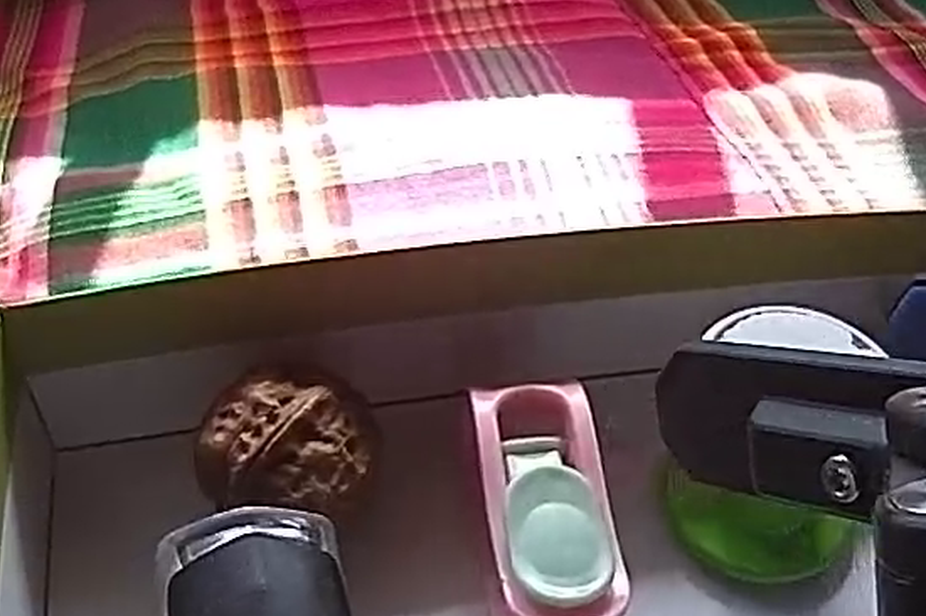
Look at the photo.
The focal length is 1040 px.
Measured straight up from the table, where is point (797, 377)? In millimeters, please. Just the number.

58

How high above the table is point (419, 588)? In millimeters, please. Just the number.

0

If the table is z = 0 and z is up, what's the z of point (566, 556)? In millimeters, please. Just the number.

24

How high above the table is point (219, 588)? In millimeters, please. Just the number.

24

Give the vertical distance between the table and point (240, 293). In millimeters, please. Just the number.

32

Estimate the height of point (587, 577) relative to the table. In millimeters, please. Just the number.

24

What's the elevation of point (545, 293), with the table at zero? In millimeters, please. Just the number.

25

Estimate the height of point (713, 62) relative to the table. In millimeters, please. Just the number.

0

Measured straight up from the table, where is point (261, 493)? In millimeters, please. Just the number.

21

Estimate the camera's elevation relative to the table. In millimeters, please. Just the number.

142

